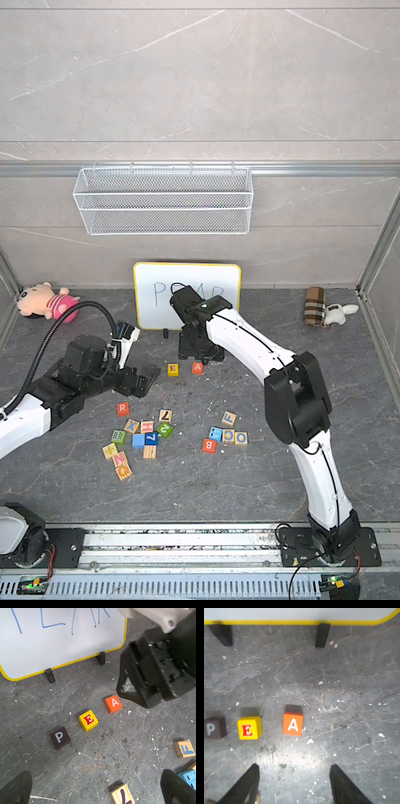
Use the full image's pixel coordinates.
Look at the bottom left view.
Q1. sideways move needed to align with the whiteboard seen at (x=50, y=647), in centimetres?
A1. Left 9.4 cm

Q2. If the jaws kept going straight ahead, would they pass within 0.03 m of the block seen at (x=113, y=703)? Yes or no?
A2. No

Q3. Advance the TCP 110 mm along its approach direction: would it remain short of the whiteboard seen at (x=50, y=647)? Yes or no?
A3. Yes

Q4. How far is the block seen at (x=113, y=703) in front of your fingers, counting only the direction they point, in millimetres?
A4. 199 mm

